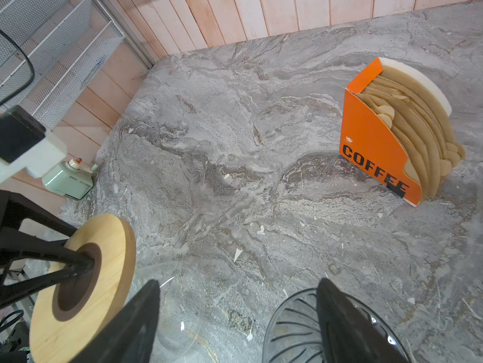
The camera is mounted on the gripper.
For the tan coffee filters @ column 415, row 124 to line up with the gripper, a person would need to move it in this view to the left.
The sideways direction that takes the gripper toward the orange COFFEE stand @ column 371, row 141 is right.
